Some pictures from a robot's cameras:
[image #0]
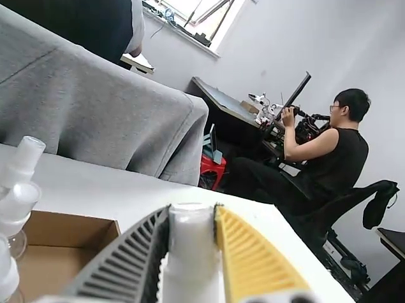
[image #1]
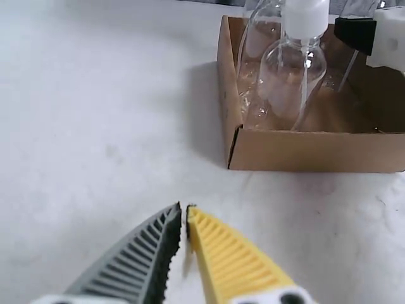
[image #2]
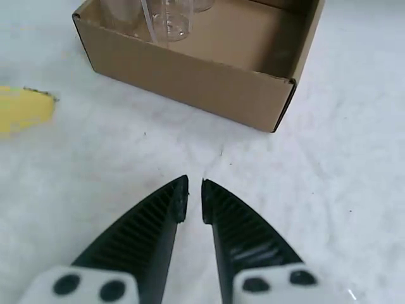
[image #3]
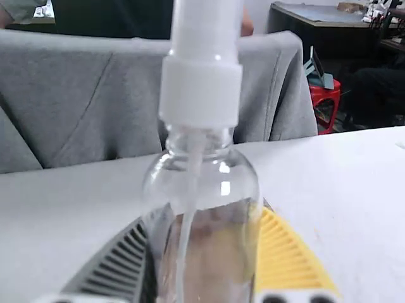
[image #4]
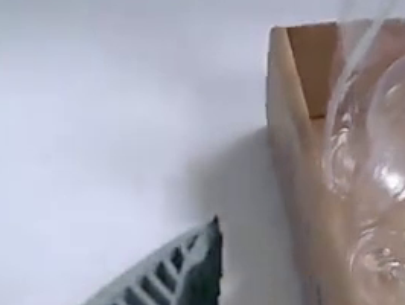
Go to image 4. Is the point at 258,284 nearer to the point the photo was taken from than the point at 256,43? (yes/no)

yes

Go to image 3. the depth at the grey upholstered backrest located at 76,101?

0.4 m

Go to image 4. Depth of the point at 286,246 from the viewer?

0.3 m

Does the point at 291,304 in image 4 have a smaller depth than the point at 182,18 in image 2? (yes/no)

yes

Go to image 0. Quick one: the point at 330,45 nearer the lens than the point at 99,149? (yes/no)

no

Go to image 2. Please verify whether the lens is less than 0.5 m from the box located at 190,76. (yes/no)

yes

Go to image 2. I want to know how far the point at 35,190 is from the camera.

0.2 m

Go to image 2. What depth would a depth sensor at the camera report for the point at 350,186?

0.2 m

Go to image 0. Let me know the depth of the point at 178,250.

0.1 m

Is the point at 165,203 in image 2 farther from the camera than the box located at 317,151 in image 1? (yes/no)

no

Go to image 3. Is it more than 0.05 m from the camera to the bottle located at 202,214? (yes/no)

yes

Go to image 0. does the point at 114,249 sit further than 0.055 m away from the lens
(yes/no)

yes

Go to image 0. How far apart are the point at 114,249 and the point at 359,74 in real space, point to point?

3.3 m

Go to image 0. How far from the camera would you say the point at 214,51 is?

2.5 m

